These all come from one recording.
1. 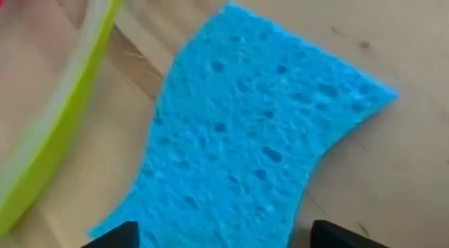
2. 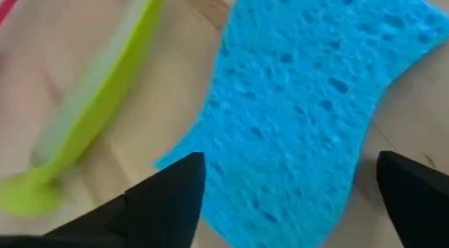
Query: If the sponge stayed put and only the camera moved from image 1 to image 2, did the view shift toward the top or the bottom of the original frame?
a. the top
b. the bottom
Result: b
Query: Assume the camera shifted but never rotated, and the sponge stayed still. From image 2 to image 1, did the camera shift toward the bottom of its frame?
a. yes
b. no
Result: b
